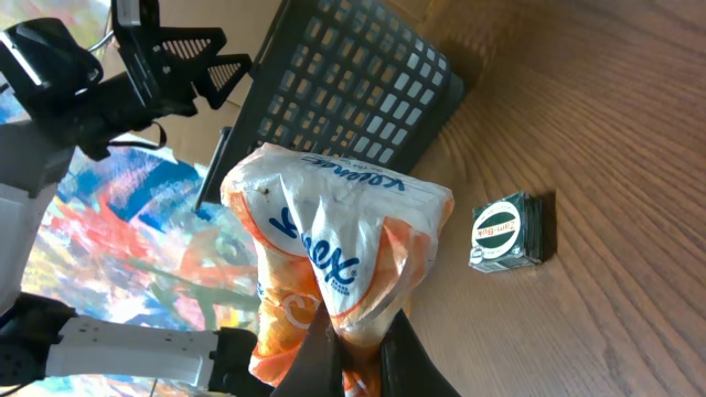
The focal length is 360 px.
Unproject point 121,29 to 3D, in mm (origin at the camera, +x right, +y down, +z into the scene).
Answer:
(-228, -168, 355)

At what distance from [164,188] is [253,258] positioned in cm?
35.5

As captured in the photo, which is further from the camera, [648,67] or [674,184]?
[648,67]

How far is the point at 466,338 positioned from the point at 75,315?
505mm

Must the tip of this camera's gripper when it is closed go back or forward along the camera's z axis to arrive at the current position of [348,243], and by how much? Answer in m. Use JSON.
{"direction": "back", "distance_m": 0.019}

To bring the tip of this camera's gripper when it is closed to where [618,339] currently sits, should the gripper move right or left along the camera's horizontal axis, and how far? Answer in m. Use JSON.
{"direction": "right", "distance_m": 0.174}

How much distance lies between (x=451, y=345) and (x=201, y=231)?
0.956 metres

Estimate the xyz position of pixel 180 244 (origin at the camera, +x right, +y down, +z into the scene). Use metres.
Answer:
(-0.544, 0.152, 1.145)

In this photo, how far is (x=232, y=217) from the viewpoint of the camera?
1.107 meters

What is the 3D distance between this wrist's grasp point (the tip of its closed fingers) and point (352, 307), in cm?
2.3

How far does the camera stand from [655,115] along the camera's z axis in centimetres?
26.4

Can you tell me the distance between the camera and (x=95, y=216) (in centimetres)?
106.6

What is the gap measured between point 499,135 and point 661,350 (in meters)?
0.266

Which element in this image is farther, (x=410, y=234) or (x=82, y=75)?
(x=82, y=75)

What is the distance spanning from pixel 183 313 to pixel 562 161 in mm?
1352

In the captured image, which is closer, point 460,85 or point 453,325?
point 453,325

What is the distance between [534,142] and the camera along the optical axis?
36.3cm

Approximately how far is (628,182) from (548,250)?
0.077m

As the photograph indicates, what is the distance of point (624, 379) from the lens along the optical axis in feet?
0.712

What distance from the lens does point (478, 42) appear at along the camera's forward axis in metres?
0.550

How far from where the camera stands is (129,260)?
3.813 feet

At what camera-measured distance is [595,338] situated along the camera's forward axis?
0.791 ft

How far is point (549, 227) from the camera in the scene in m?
0.307

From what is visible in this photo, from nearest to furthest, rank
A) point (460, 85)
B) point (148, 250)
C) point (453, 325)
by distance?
1. point (453, 325)
2. point (460, 85)
3. point (148, 250)

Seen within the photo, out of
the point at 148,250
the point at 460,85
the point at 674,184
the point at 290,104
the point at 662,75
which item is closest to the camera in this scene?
the point at 674,184

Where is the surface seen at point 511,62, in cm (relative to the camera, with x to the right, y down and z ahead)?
(20.5, -17.1, 45.2)

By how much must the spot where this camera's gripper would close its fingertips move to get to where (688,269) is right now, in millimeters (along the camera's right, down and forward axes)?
(202, 8, 116)
